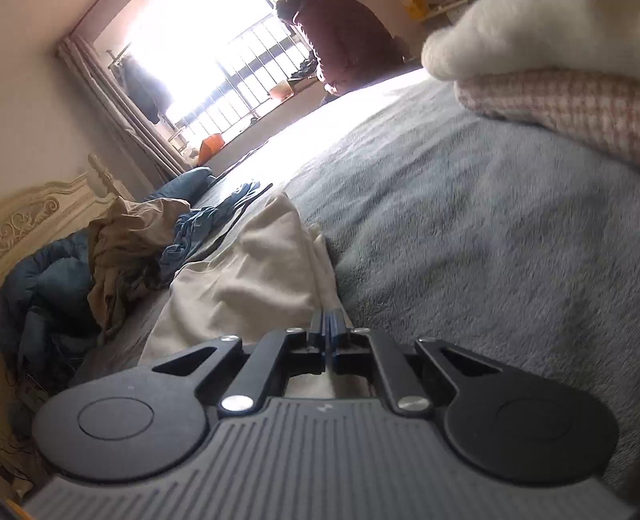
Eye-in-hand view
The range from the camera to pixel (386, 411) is 5.4 cm.
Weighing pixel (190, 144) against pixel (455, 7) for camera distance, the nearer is pixel (455, 7).
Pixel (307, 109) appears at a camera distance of 215.7 cm.
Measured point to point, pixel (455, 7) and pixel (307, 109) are 135.3 cm apart.
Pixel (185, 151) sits 256.9 cm from the camera.
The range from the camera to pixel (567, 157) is 15.5 cm.
